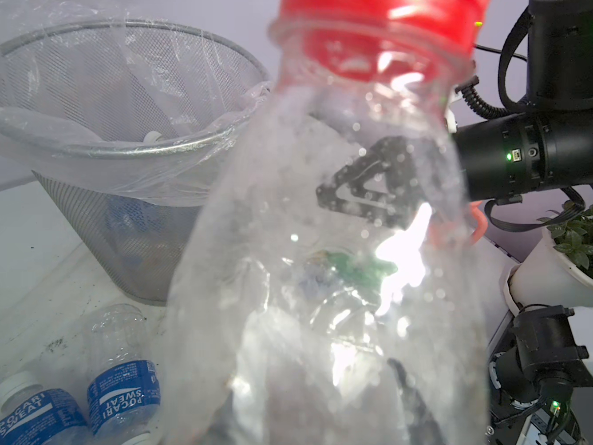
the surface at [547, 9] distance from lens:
13.8 centimetres
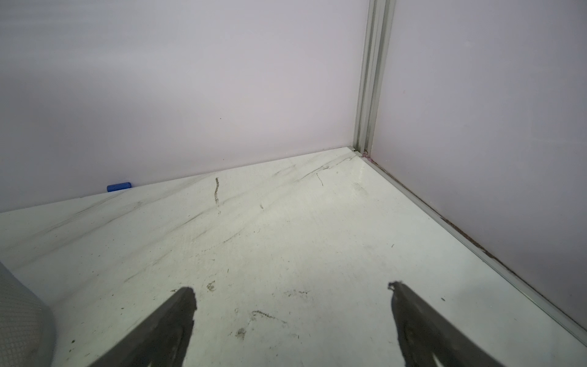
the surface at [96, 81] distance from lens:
30.7 centimetres
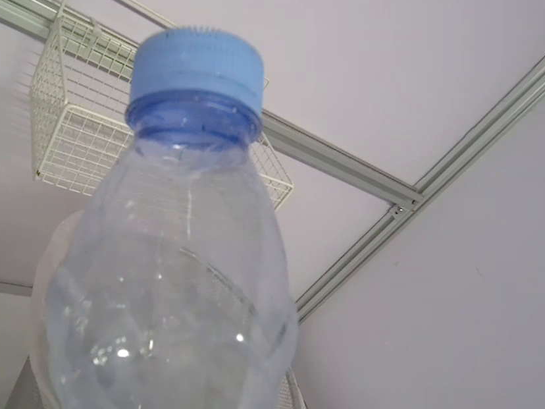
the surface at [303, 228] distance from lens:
85.6 centimetres
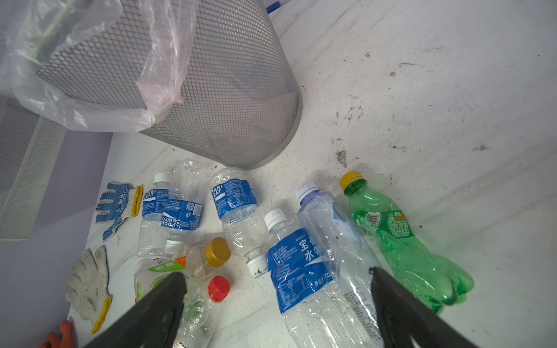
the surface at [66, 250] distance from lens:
57.4 centimetres
